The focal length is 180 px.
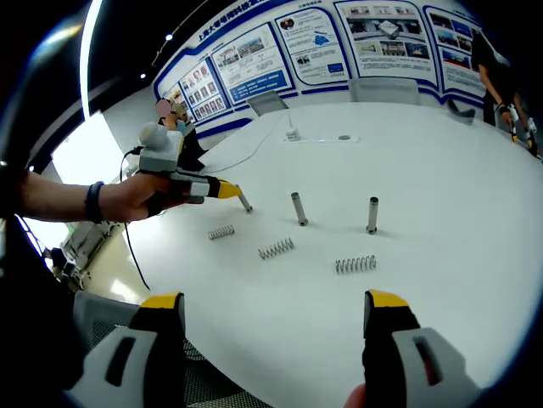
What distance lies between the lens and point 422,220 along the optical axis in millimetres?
204

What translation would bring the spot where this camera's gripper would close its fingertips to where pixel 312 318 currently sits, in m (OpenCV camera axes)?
(0.038, 0.059, 0.047)

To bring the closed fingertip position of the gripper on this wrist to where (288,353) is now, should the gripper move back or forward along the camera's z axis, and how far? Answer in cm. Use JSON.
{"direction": "forward", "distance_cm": 2.3}

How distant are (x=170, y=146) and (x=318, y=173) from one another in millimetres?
296

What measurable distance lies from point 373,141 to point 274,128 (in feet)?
1.558

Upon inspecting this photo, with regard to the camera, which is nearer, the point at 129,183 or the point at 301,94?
the point at 129,183

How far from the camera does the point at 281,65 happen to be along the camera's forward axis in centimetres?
173.8

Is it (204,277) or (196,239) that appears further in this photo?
(196,239)

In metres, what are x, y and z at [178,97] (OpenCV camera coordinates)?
(-2.092, -2.458, 2.892)

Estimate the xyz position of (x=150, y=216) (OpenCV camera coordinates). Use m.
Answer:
(-0.199, 0.009, 0.236)

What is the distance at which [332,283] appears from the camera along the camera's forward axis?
0.197m

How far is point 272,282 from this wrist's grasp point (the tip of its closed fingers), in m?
0.106

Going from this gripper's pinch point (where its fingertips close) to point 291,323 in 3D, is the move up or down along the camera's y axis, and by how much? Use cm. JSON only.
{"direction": "down", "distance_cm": 6.7}

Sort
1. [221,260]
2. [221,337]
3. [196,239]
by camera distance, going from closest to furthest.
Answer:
[221,337]
[221,260]
[196,239]

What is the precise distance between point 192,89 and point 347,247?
3795 mm

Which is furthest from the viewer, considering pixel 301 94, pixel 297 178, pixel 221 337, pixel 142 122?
pixel 142 122

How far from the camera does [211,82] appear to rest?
2.354 meters

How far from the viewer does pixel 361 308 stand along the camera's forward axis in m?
0.160

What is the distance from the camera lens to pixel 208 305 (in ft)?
0.730

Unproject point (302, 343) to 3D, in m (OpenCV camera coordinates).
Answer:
(0.030, 0.144, 0.153)

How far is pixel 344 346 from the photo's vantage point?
0.446 feet

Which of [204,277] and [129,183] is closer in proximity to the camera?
[129,183]

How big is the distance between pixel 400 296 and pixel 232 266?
0.240 meters

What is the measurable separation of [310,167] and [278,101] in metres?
1.584

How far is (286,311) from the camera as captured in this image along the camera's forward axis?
189 millimetres

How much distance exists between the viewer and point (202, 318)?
208mm

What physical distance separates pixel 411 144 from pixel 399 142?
39 millimetres
